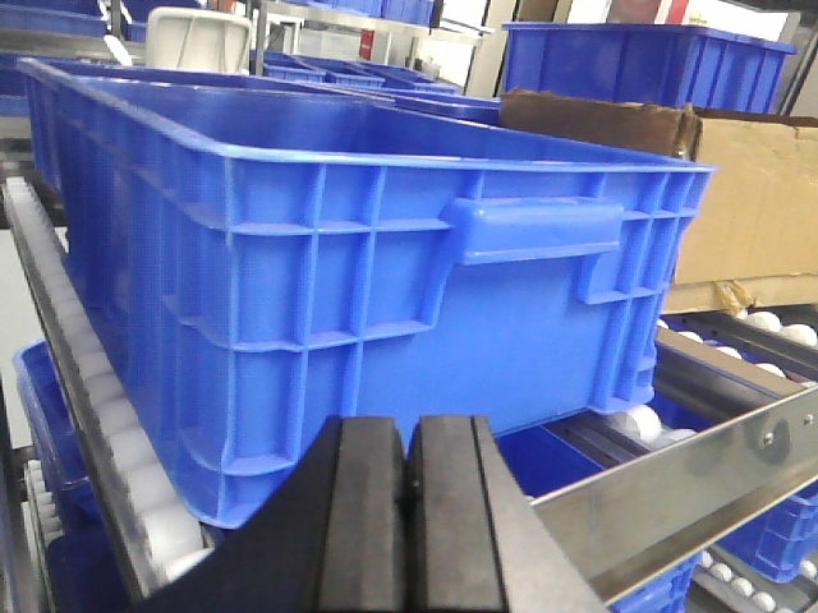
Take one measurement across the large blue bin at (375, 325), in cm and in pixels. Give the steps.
True span: about 44.9 cm
Edge pixels: (70, 275), (653, 371)
Span in the image = sqrt((653 - 70)^2 + (371 - 275)^2) = 591 px
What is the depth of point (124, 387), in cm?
37.0
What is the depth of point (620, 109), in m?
0.606
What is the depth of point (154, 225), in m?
0.291
